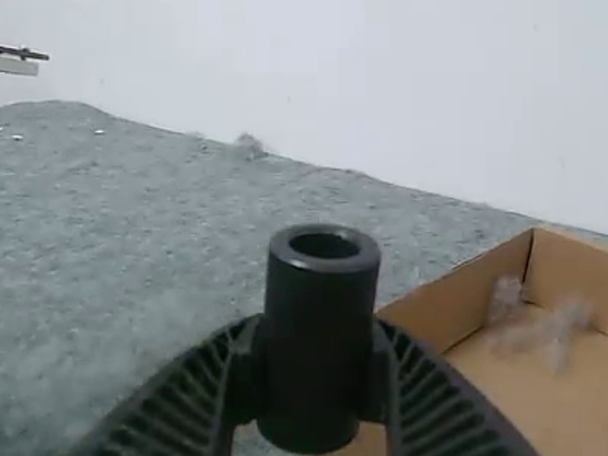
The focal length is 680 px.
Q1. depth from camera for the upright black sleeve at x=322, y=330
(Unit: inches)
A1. Approx. 4.4 inches

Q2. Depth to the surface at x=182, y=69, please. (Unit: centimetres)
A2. Approx. 65.7 centimetres

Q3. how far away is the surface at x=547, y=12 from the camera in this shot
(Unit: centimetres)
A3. Approx. 44.4 centimetres

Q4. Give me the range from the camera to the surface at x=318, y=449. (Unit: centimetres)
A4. Approx. 12.5 centimetres

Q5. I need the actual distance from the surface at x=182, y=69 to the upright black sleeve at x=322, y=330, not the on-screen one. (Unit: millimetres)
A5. Approx. 583 millimetres

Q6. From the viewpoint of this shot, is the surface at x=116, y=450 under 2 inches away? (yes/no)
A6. No

